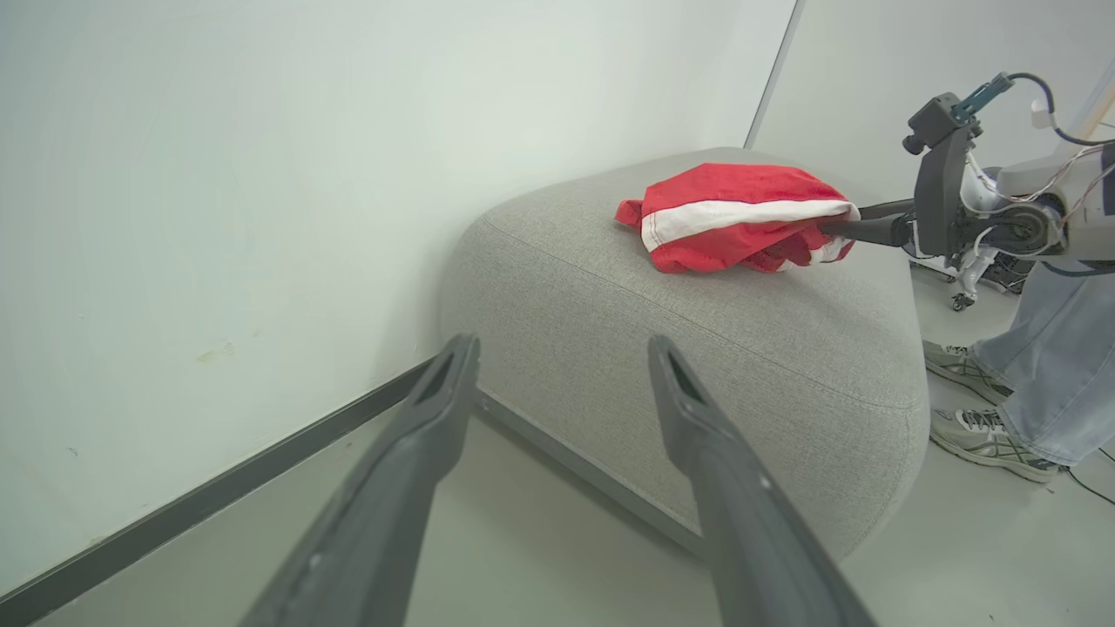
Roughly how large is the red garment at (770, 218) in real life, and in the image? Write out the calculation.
True size ≈ 23.4 cm
Opposite edges: (616, 218), (858, 218)
Size in the image = 858 − 616 = 242 px
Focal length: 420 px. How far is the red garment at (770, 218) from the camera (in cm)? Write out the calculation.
Depth = focal length × true size / size in the image = 420 × 23.4 / 242 = 40.6 cm
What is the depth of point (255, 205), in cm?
37.5
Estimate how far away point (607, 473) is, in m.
0.50
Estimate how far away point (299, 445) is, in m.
0.54
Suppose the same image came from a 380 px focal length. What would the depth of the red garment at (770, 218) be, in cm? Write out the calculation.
Depth = focal length × true size / size in the image = 380 × 23.4 / 242 = 36.7 cm
